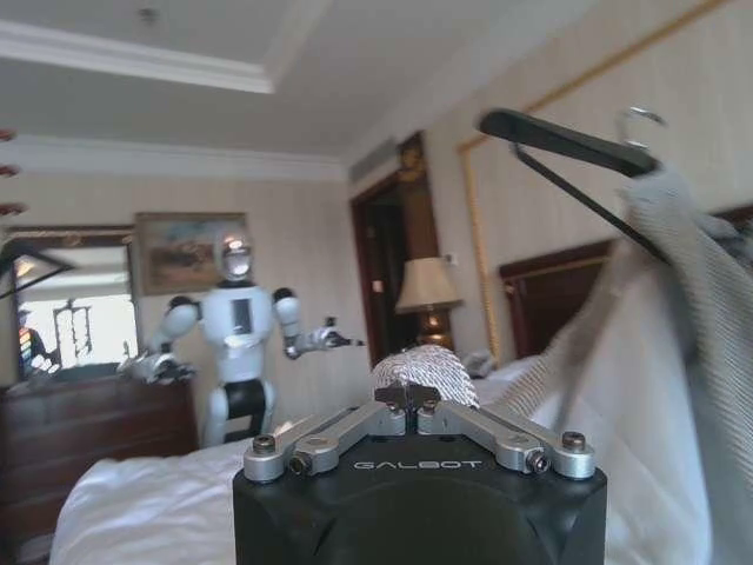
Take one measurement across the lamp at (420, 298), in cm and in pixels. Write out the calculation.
Actual span ≈ 34.6 cm
Endpoints: (400, 296), (455, 304)
Apparent span = √((455 - 400)² + (304 - 296)²) = 56 px
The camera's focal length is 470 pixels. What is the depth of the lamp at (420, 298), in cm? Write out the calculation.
Distance = focal length × actual span / apparent span = 470 × 34.6 / 56 = 290.4 cm
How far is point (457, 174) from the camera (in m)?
3.007
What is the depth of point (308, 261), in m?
4.008
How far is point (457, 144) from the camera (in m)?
2.985
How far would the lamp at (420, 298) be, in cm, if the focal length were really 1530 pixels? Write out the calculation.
Distance = focal length × actual span / apparent span = 1530 × 34.6 / 56 = 945.3 cm
